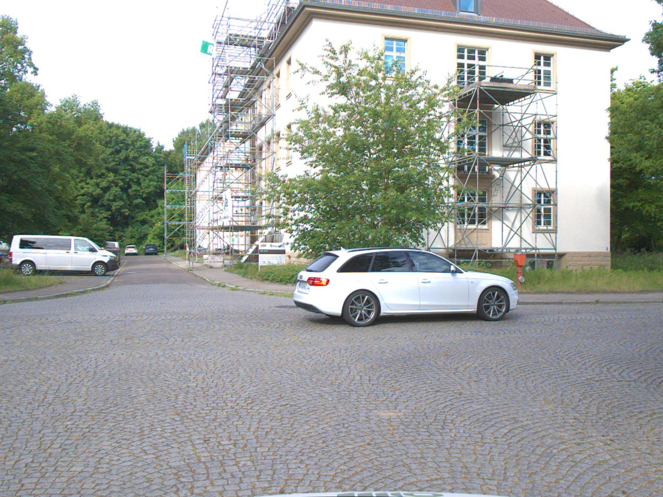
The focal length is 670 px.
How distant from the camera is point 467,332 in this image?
11.6 metres

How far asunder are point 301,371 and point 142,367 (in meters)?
1.95

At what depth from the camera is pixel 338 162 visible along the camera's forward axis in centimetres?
2806

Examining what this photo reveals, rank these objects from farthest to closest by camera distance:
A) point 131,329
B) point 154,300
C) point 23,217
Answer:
point 23,217
point 154,300
point 131,329

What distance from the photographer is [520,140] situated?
3456 centimetres

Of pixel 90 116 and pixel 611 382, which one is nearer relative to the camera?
pixel 611 382

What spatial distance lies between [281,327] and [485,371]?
4.91 meters

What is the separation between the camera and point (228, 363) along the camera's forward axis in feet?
27.7

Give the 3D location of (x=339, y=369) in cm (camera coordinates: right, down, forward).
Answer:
(11, 143, 829)

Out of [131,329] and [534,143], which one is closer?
[131,329]

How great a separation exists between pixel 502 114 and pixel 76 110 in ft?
141

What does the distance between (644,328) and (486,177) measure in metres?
22.5

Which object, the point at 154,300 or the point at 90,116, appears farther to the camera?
the point at 90,116

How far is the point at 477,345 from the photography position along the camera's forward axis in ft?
33.0

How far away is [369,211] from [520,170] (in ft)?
37.0

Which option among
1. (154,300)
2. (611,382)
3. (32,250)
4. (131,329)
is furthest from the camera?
(32,250)

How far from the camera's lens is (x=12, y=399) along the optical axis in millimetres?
6534

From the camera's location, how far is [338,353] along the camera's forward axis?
9.36m

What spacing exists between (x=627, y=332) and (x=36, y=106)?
184 feet

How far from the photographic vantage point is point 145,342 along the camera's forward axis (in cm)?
1038

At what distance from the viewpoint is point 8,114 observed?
47.9 metres

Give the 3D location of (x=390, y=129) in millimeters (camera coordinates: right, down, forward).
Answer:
(2489, -4769, 28018)

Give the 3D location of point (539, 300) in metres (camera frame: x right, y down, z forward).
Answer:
(5.96, 1.41, 18.96)
